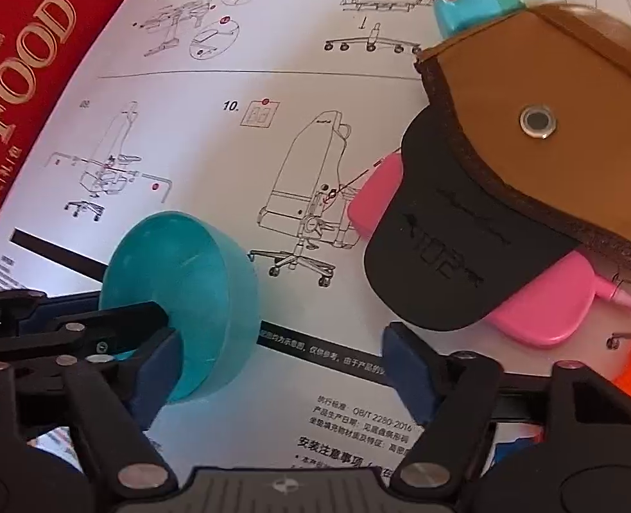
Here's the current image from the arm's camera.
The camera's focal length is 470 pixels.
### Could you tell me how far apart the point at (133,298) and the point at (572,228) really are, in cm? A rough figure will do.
It's about 16 centimeters.

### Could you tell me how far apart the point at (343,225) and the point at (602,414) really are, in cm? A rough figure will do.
It's about 13 centimeters.

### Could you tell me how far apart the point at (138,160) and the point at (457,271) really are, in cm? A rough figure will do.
It's about 19 centimeters.

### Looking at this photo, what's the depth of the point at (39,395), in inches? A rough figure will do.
Roughly 3 inches from the viewpoint.

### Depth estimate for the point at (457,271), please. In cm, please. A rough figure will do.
15 centimeters.

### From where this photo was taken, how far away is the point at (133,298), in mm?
Approximately 172 millimeters.

